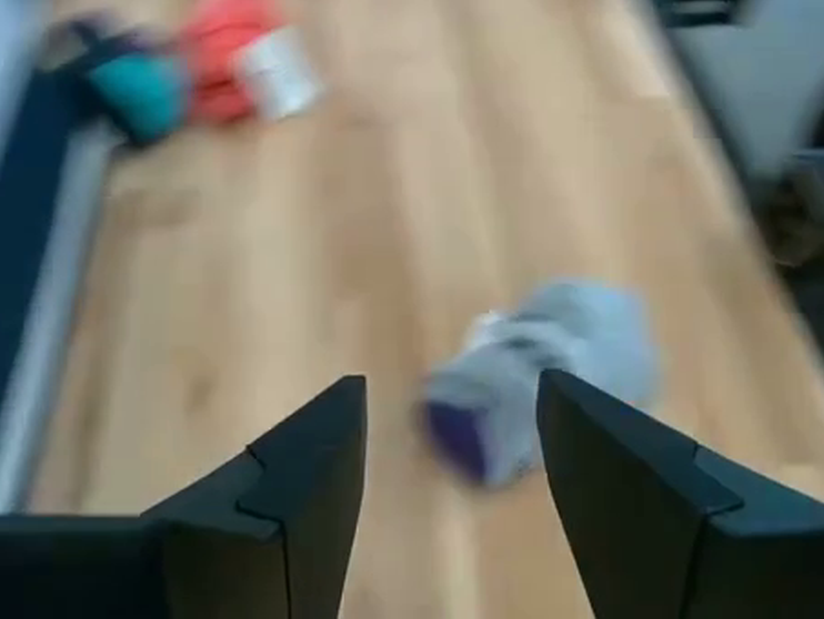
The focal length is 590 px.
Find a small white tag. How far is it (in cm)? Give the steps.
Pixel: (279, 81)
Edge pixels: (245, 90), (307, 62)
Span in pixels = sqrt((307 - 245)^2 + (90 - 62)^2) = 68 px
True span ≈ 4.6 cm
Depth = focal length * true span / span in pixels = 590 * 4.6 / 68 = 39.9 cm
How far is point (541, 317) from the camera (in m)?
0.28
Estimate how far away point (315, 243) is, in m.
0.35
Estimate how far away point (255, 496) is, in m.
0.06
